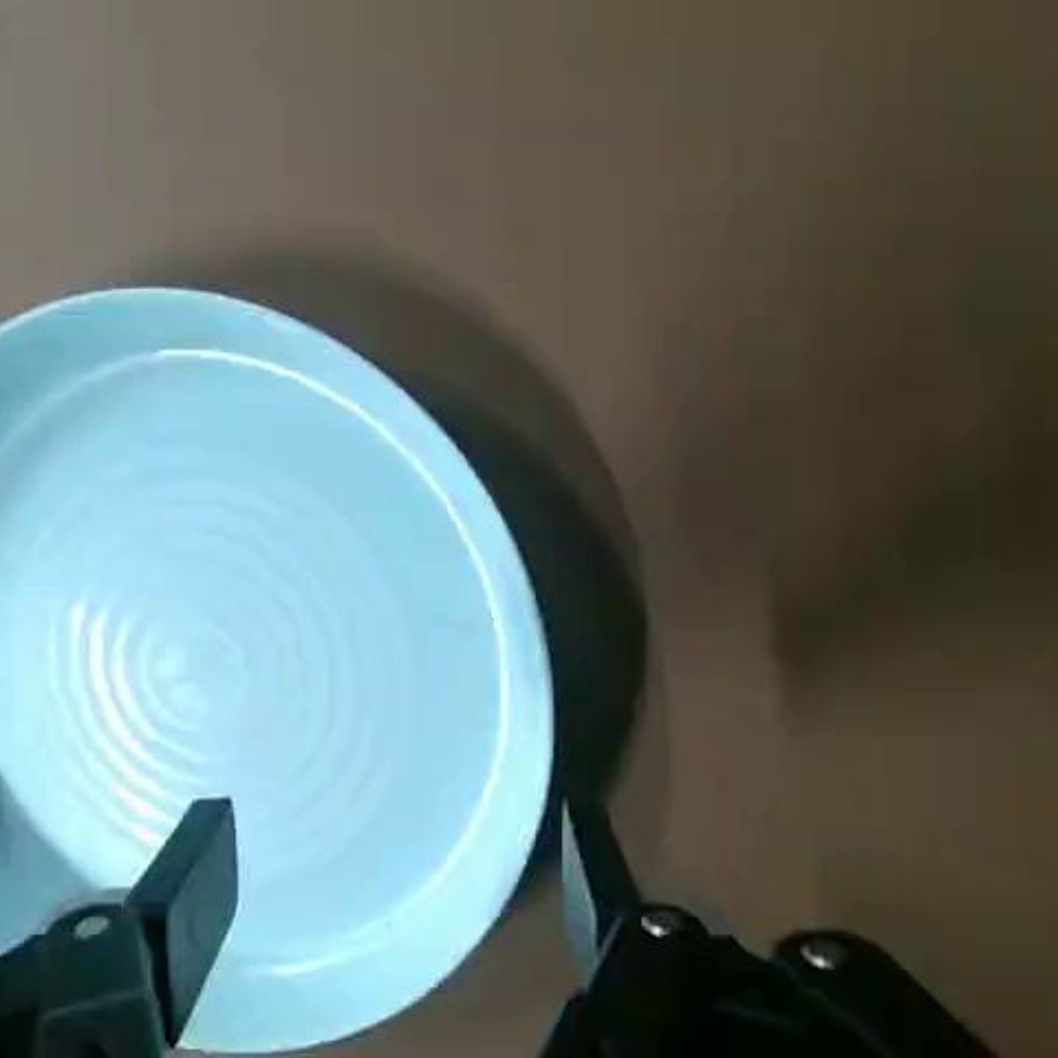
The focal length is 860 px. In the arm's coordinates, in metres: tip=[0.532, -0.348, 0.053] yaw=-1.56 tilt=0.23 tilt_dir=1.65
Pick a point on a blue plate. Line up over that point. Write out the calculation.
Blue plate: at (170, 556)
Where the gripper would land: (451, 753)
Error right in the picture ≈ -0.070 m
Error up in the picture ≈ 0.043 m
Picture right, in the arm's axes = (cos(yaw), sin(yaw)) = (cos(-1.56), sin(-1.56)) = (0.011, -1.000)
Picture up, in the arm's axes = (-sin(yaw), cos(yaw)) = (1.000, 0.011)
Move = error right · picture right + error up · picture up = -0.070 · (0.011, -1.000) + 0.043 · (1.000, 0.011) = (0.042, 0.070) m
Goal = tip + move = (0.532, -0.348) + (0.042, 0.070) = (0.574, -0.278) m
Distance to move = √(0.042² + 0.070²) = 0.082 m
Already lined up (within 0.02 m)? 0.082 ≥ 0.02, so no
